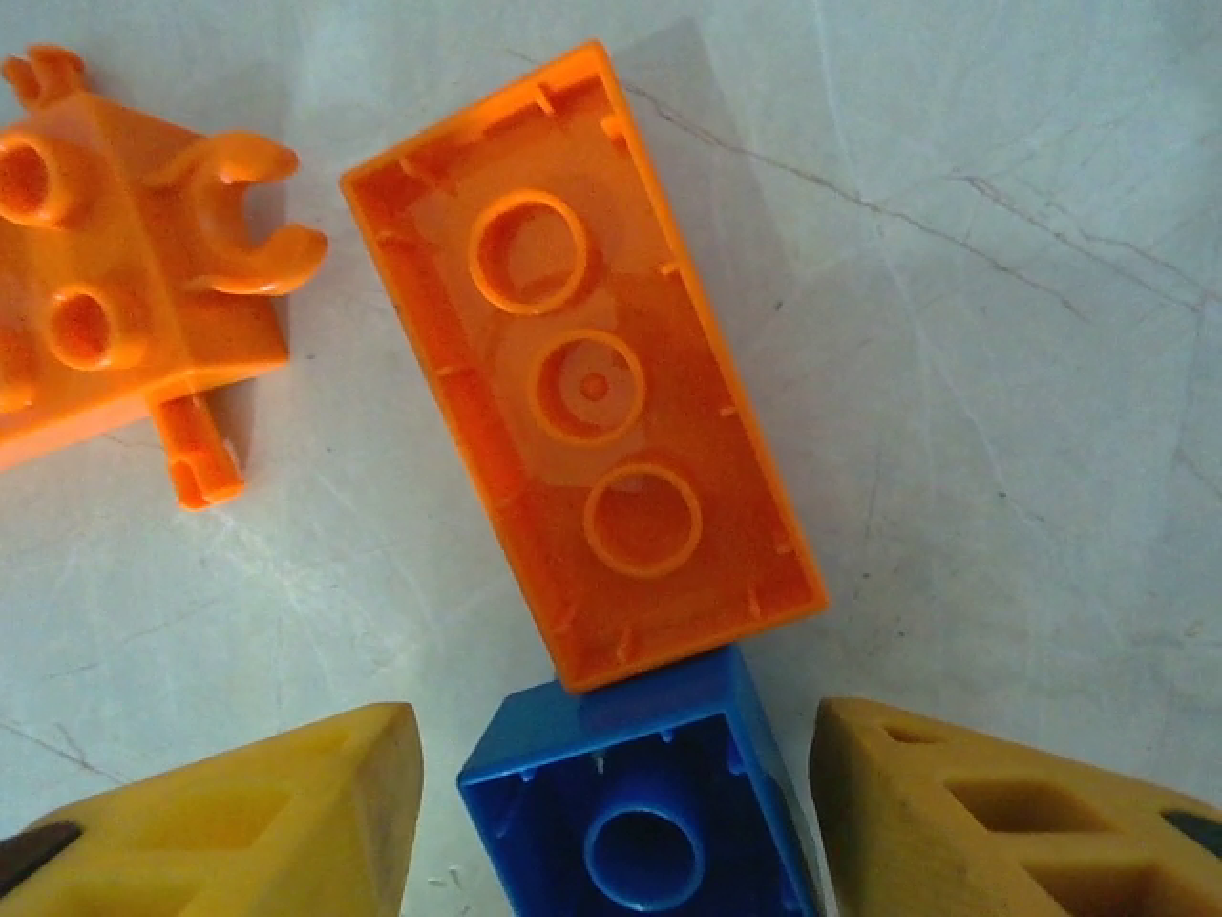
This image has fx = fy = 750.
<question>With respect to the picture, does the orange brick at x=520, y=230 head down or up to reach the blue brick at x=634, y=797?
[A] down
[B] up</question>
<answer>A</answer>
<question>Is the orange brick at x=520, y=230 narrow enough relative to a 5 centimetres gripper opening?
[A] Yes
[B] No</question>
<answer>A</answer>
